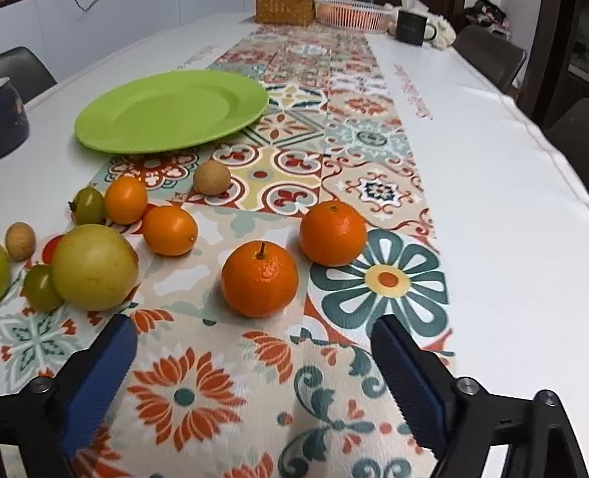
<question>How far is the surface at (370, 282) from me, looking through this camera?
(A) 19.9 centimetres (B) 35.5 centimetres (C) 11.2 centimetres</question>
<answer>A</answer>
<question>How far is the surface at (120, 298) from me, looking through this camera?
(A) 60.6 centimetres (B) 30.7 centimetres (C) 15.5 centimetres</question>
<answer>C</answer>
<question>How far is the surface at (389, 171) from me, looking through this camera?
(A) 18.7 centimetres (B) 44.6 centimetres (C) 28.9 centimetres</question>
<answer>C</answer>
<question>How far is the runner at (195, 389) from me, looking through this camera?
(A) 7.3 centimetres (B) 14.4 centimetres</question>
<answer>B</answer>
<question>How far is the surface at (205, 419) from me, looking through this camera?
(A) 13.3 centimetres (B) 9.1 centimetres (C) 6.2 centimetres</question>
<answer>A</answer>
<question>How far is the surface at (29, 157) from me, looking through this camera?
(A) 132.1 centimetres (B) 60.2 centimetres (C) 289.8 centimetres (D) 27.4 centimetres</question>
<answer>D</answer>
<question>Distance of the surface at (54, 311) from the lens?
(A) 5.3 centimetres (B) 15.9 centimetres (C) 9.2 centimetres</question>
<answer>B</answer>
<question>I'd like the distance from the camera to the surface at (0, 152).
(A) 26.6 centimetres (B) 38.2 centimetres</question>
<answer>A</answer>
